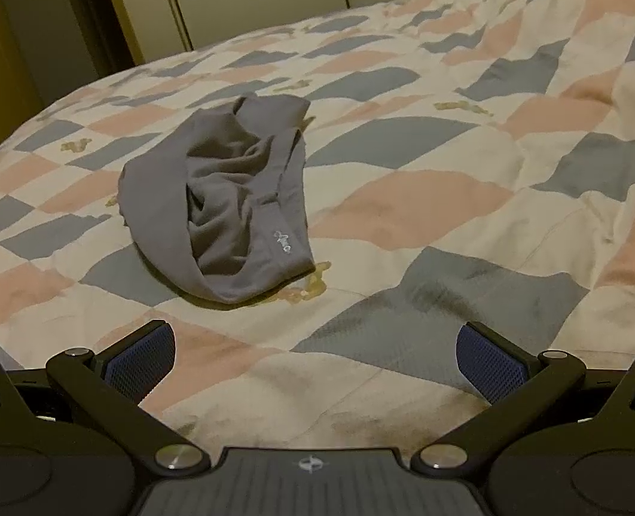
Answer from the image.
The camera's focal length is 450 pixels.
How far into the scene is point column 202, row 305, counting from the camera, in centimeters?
It's about 36.6 centimeters away.
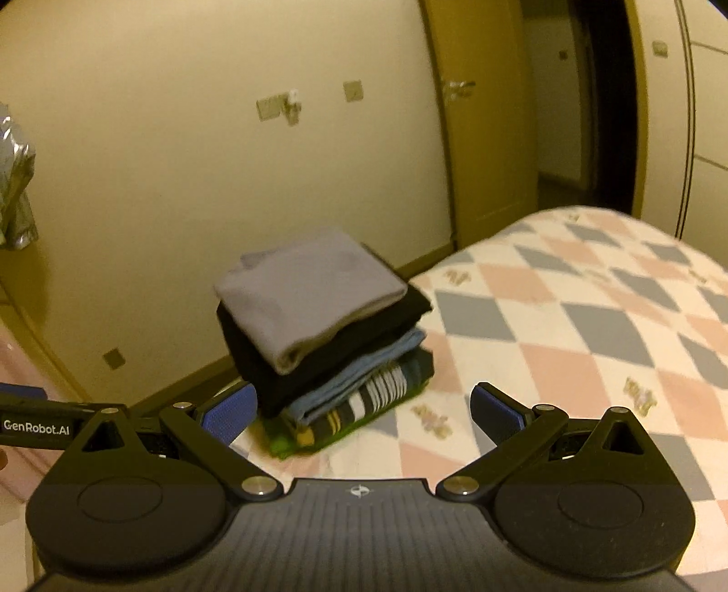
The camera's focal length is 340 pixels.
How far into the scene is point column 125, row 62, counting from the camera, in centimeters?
It's about 74.3 centimeters away.
